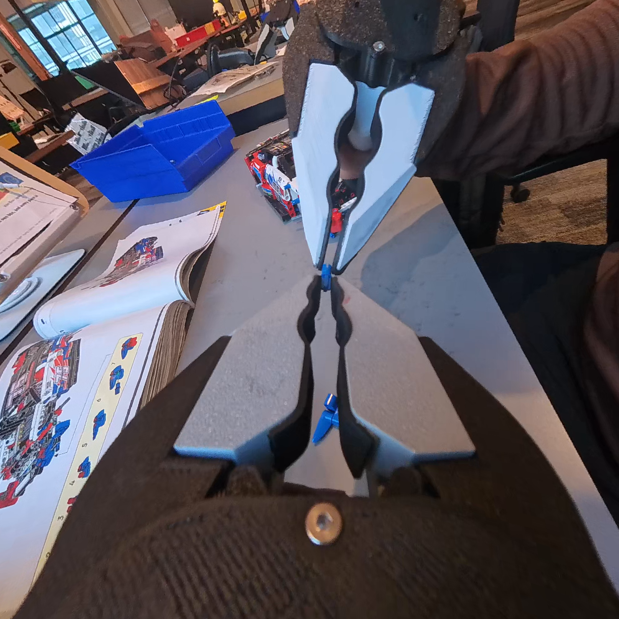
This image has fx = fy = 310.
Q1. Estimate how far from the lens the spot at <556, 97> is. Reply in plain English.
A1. Measured from the camera, the spot at <556, 97> is 25.2 centimetres away.

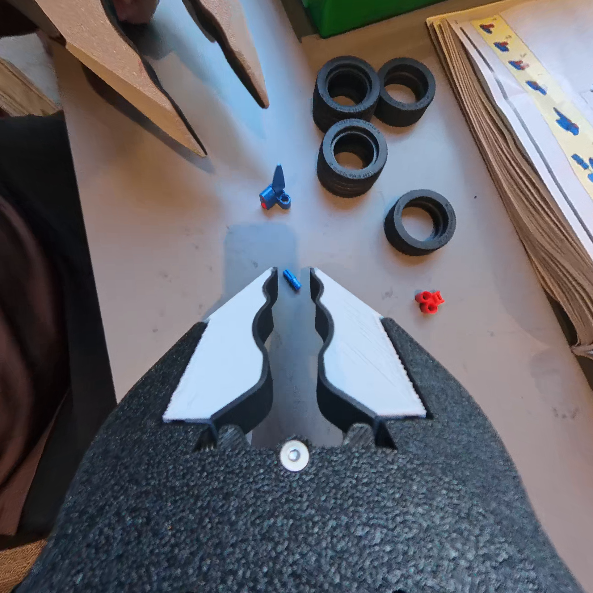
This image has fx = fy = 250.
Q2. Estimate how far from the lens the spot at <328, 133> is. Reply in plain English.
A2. Measured from the camera, the spot at <328, 133> is 15.6 centimetres away.

